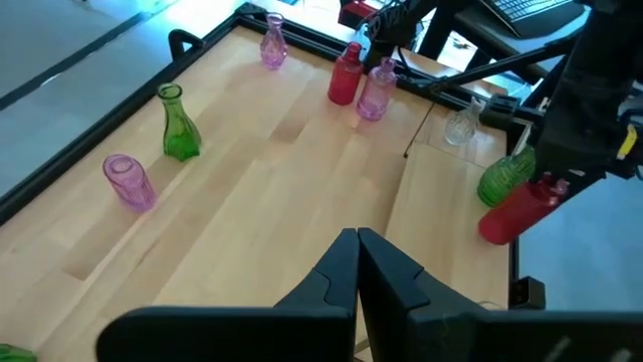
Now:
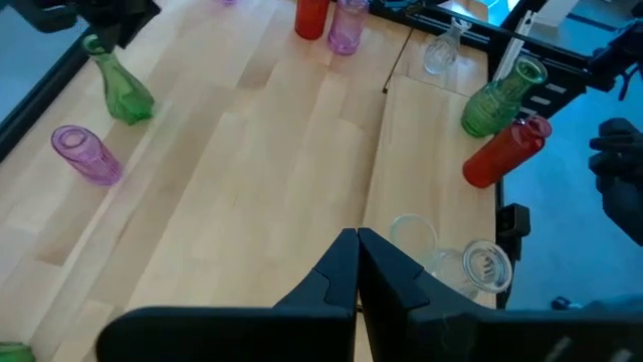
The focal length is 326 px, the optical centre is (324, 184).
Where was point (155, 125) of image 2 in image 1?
[191, 164]
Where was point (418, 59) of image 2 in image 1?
[439, 131]
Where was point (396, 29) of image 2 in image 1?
[420, 103]
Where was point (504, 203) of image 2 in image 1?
[519, 277]
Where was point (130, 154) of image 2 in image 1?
[165, 186]
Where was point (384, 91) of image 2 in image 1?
[404, 155]
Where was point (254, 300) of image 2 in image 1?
hidden
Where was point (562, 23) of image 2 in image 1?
hidden
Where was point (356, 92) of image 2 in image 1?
[378, 154]
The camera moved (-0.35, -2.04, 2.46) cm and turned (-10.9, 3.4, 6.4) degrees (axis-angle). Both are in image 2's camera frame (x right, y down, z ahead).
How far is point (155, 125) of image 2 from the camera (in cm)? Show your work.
In image 1: (191, 164)
Lens distortion: small
Corrected for the turn = (191, 164) rotated by (10.9, -3.4, -6.4) degrees = (159, 116)
Shift in y = 116 − 125 = -9 px, too small to triangulate
Depth by eye ≈ 50.6 cm
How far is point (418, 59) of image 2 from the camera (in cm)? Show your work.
In image 1: (439, 131)
Lens distortion: small
Corrected for the turn = (439, 131) rotated by (10.9, -3.4, -6.4) degrees = (413, 54)
Shift in x = 413 − 418 = -5 px, too small to triangulate
Depth by eye ≈ 67.9 cm
